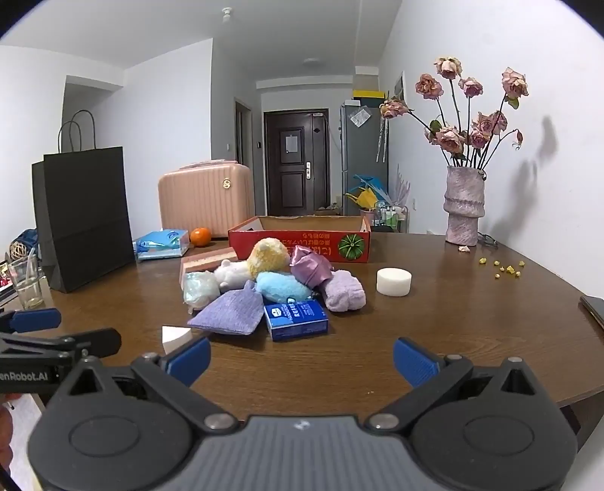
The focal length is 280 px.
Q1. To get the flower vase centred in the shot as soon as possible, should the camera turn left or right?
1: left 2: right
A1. 2

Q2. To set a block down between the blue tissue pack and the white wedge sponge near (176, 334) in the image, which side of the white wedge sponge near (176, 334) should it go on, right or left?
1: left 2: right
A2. 2

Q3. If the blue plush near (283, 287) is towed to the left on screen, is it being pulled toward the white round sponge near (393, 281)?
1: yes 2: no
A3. 2

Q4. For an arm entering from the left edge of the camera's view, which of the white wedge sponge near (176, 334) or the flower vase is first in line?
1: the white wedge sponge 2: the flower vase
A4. 1

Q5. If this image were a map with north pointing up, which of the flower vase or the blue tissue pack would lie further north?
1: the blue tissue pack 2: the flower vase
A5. 2

